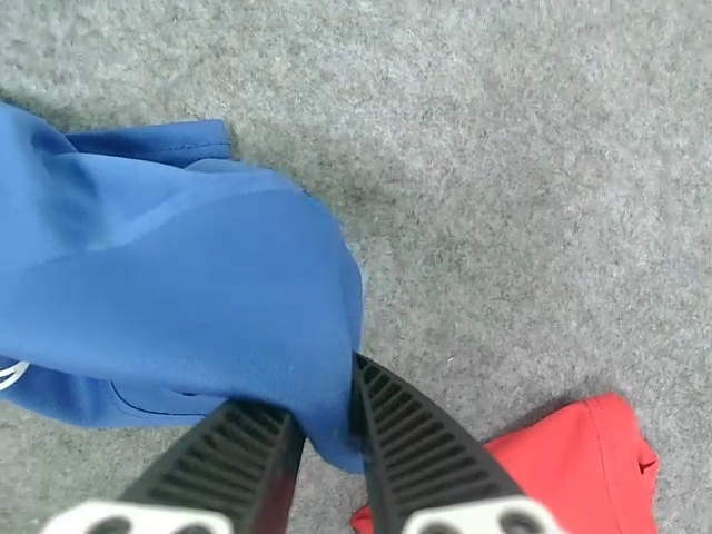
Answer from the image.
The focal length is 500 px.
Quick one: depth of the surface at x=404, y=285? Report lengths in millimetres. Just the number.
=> 258
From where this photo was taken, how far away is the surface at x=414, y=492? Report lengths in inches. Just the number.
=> 3.3
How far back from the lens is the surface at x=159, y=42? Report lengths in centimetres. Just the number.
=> 21.0
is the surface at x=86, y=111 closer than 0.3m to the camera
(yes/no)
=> Yes.
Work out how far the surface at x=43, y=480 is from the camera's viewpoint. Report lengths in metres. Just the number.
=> 0.219
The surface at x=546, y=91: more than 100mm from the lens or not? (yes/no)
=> Yes.
